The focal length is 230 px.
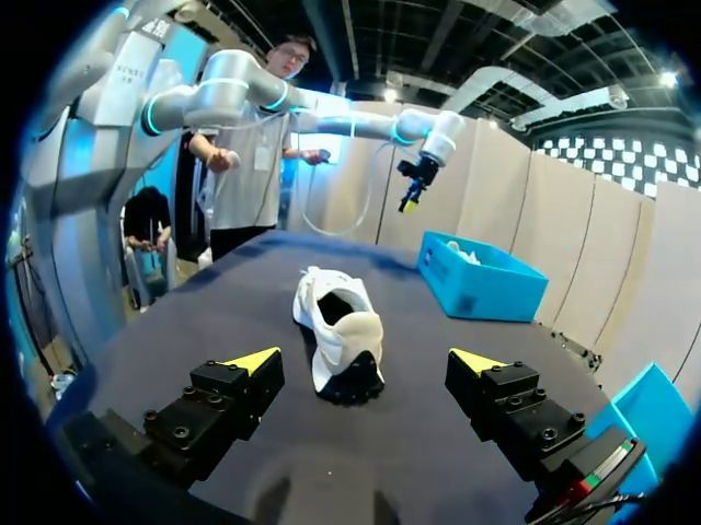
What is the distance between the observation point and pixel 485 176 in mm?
1704

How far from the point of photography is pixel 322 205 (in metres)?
2.10

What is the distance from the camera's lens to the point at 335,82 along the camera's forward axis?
3089mm

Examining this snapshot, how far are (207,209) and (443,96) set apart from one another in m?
4.64

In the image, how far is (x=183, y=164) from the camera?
186.8 cm

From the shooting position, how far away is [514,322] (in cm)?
53.7

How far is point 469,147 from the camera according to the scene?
1.64 meters

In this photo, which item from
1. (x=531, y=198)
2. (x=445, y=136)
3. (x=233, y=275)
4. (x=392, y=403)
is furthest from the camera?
(x=531, y=198)

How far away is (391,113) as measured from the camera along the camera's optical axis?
5.739 ft

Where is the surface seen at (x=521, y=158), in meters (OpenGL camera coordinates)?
(1.554, 1.110, -1.719)

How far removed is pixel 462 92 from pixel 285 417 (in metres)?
4.48

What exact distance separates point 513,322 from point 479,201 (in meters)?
1.56

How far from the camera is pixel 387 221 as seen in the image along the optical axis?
2027mm

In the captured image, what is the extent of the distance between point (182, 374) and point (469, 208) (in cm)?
204.3

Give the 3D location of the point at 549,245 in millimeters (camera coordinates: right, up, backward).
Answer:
(1863, 240, -1797)

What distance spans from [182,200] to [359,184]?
2.12 m

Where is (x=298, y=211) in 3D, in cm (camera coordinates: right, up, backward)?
(-66.8, 56.9, -216.7)

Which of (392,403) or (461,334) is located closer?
(392,403)

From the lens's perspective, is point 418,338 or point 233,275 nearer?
point 418,338

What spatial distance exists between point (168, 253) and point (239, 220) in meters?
1.06

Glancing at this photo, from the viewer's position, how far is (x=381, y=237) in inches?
82.02

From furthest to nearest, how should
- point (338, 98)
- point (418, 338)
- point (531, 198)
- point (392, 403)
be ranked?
point (531, 198), point (338, 98), point (418, 338), point (392, 403)

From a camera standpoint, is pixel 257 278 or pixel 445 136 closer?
pixel 257 278
